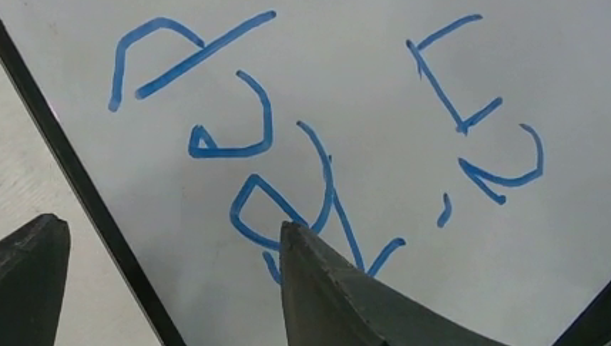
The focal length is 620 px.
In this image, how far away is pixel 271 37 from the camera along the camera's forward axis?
0.220m

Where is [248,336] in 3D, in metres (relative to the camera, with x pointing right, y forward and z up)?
(-0.018, 0.192, -0.051)

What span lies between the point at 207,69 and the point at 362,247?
0.082 metres

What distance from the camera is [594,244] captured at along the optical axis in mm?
287

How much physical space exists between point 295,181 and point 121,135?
0.062 meters

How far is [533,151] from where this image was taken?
27.9 cm

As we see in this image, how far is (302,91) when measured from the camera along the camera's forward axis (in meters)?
0.222

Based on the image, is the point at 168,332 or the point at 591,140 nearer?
the point at 168,332

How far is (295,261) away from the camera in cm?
12.7

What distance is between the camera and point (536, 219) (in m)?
0.271

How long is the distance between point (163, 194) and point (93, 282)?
0.185m

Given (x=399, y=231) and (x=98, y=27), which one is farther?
(x=399, y=231)

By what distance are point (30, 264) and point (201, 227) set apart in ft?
0.269

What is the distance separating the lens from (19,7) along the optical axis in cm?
17.2

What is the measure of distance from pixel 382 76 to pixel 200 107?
0.257 feet

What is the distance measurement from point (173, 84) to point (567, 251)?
0.589 feet

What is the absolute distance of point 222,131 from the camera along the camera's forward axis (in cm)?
20.2

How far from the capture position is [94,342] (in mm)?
346

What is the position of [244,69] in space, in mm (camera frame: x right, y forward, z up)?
(-21, 211, 36)

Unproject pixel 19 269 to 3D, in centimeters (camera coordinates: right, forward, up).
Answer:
(-5.1, 10.3, -1.7)

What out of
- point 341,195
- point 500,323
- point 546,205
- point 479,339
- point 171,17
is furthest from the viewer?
point 546,205

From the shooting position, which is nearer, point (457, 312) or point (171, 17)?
point (171, 17)

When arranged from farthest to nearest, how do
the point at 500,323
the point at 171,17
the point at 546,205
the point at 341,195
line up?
the point at 546,205 → the point at 500,323 → the point at 341,195 → the point at 171,17
